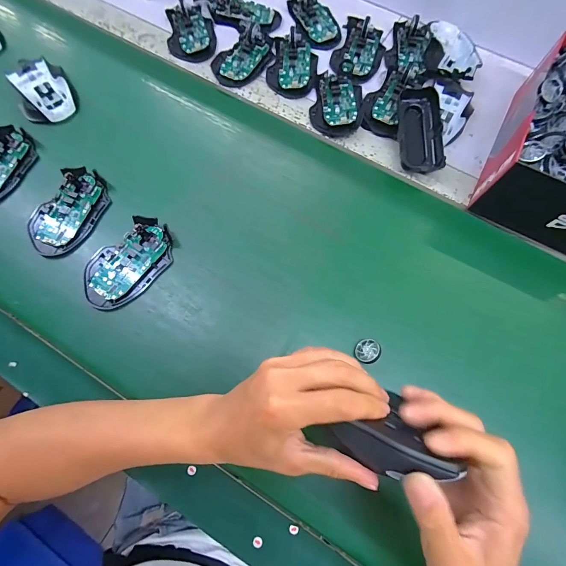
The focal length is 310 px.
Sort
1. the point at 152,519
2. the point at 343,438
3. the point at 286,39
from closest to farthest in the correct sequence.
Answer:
the point at 343,438
the point at 152,519
the point at 286,39

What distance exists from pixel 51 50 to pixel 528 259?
2.416 ft

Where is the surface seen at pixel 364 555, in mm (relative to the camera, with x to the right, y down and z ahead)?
(75, 251, 288)

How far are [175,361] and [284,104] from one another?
38.4cm

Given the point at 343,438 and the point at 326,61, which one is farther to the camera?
the point at 326,61

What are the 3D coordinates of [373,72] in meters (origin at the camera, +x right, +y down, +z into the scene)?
(0.139, -0.322, 0.478)

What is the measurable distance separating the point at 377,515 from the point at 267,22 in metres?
0.687

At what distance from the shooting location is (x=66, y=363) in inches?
13.13

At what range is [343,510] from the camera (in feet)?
0.993

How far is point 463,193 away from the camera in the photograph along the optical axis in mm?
410

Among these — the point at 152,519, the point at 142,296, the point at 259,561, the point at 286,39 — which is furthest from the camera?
the point at 286,39

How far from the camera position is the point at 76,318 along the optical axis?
1.134 feet

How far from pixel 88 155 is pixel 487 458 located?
20.16 inches

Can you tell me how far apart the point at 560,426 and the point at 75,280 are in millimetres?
568

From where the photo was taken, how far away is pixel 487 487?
194 millimetres

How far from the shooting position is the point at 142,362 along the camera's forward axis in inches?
13.26

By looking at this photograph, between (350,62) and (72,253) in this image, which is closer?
(72,253)

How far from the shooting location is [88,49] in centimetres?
47.2

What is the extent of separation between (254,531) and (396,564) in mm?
133

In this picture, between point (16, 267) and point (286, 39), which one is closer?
point (16, 267)

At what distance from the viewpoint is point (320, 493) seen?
0.308m

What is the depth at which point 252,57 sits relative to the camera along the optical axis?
1.557 feet

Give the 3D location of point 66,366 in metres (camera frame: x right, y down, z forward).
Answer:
(-0.230, 0.089, 0.332)
